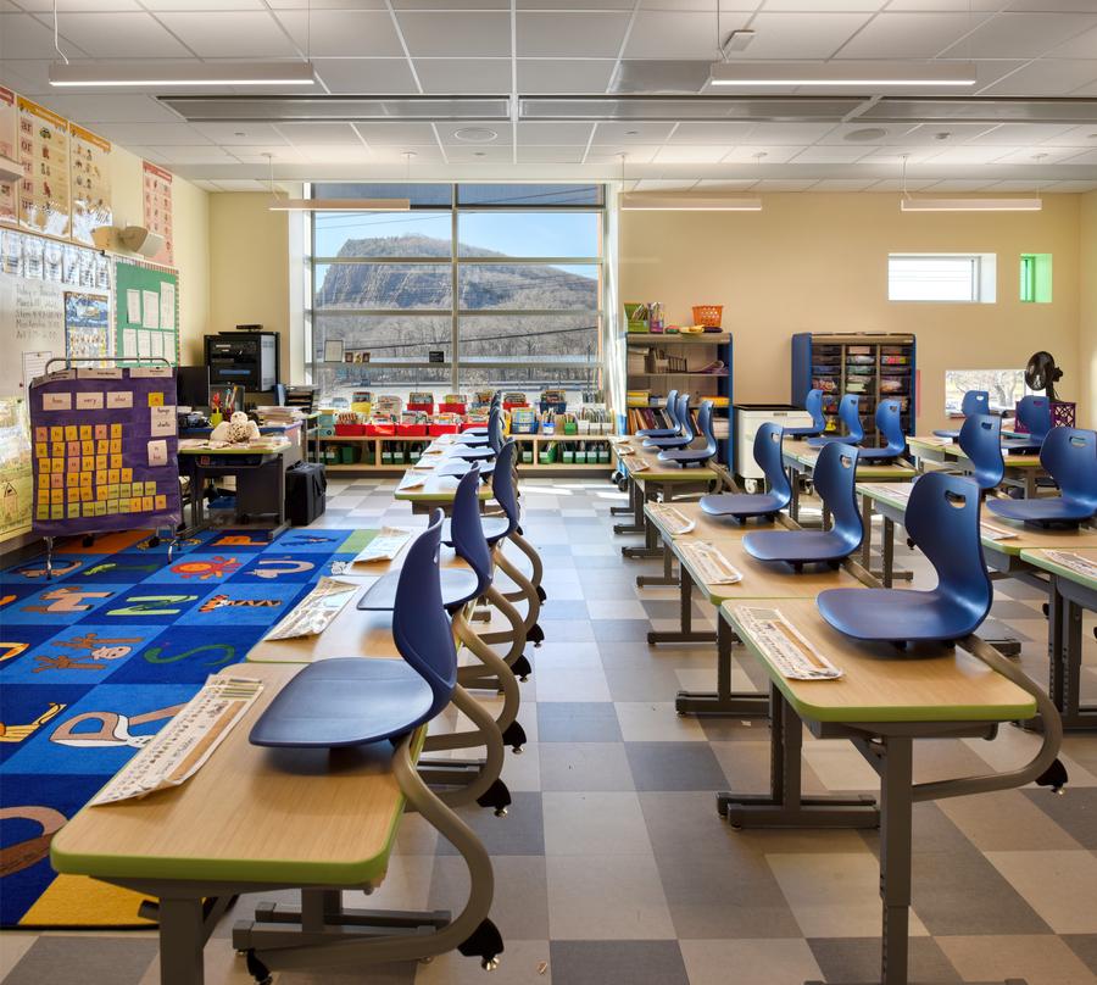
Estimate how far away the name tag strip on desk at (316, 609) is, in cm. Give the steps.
Opposite edges: (264, 640), (358, 586)
Actual span ≈ 29.9 cm
Span in pixels = sqrt((358 - 264)^2 + (640 - 586)^2) = 108 px
Focal length ≈ 930 px
Depth = focal length * actual span / span in pixels = 930 * 29.9 / 108 = 257.5 cm
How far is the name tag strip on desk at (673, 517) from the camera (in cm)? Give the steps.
Opposite edges: (647, 503), (690, 532)
Actual span ≈ 22.4 cm
Span in pixels = sqrt((690 - 647)^2 + (532 - 503)^2) = 52 px
Depth = focal length * actual span / span in pixels = 930 * 22.4 / 52 = 400.6 cm
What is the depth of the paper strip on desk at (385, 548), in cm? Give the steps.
Opposite edges: (352, 563), (410, 532)
Actual span ≈ 24.0 cm
Span in pixels = sqrt((410 - 352)^2 + (563 - 532)^2) = 66 px
Depth = focal length * actual span / span in pixels = 930 * 24.0 / 66 = 338.2 cm
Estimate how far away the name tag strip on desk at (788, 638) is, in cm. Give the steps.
Opposite edges: (739, 605), (819, 681)
Actual span ≈ 26.3 cm
Span in pixels = sqrt((819 - 739)^2 + (681 - 605)^2) = 110 px
Depth = focal length * actual span / span in pixels = 930 * 26.3 / 110 = 222.4 cm
